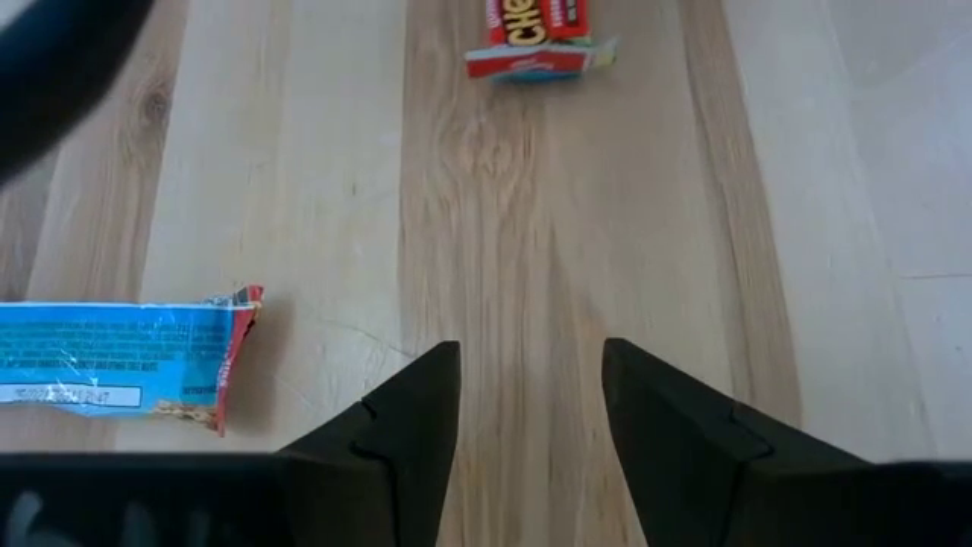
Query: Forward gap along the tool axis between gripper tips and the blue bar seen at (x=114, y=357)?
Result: 2.4 cm
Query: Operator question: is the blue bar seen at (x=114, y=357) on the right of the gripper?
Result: no
